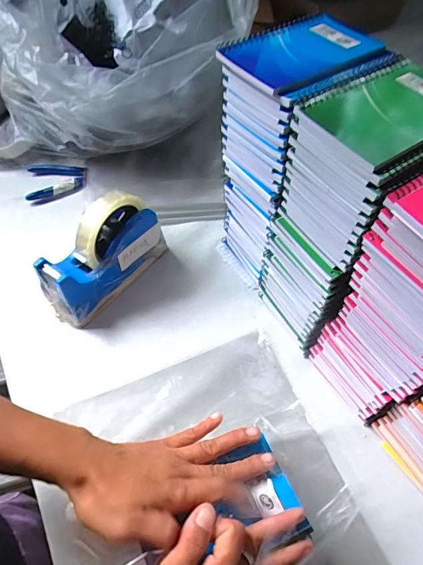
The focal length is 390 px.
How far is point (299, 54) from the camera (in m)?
0.342
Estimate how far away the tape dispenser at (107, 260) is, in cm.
46.8
